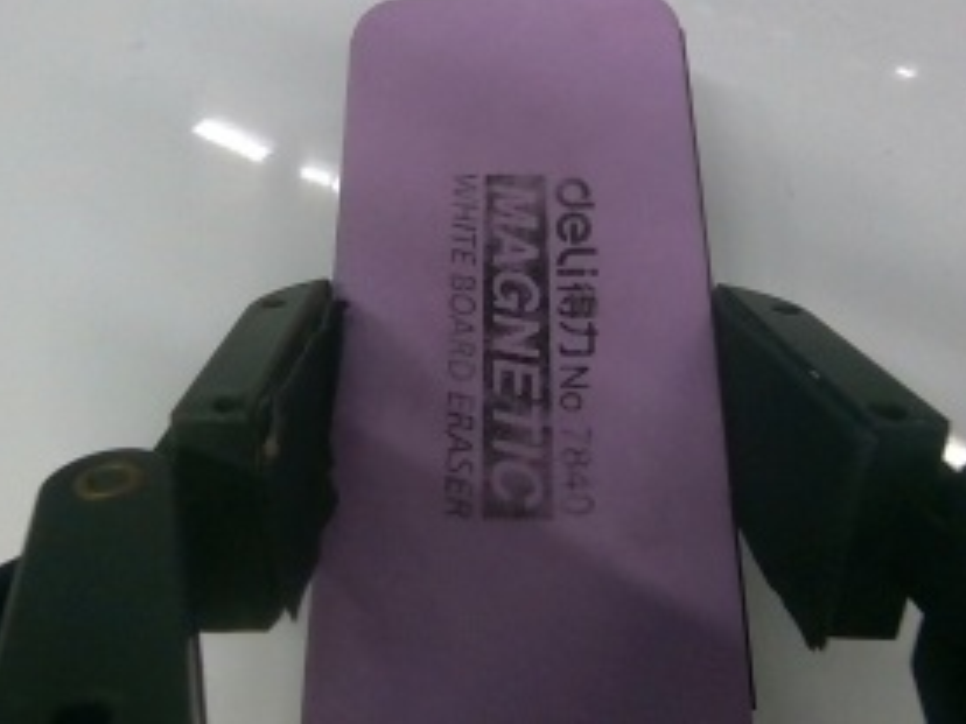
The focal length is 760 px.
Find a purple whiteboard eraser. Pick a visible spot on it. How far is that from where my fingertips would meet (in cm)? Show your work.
Where the fingertips would meet: pixel (503, 348), depth ≈ 11.2 cm
Purple whiteboard eraser: pixel (530, 596), depth ≈ 7.9 cm
Ahead = object depth − fingertip depth = 7.9 − 11.2 = -3.3 cm
Right of the fingertips ≈ 0.0 cm
Down from the fingertips ≈ 2.4 cm
Straight-line distance = √(ahead² + right² + down²) = √((-3.3)² + 0.0² + 2.4²) = 4.1 cm
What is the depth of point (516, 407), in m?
0.084
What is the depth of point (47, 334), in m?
0.133
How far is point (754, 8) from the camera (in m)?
0.146
